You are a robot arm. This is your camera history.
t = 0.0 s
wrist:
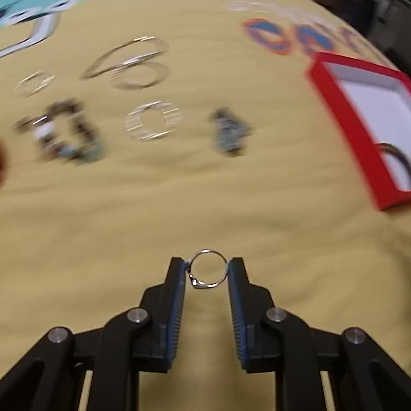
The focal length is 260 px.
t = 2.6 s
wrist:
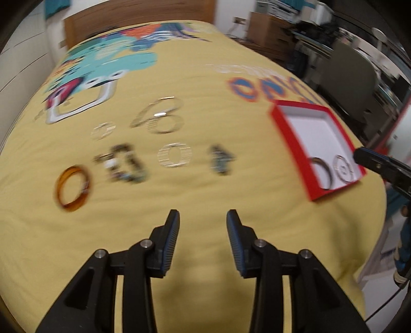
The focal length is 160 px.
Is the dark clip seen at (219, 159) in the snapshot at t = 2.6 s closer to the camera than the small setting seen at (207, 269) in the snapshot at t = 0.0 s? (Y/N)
N.
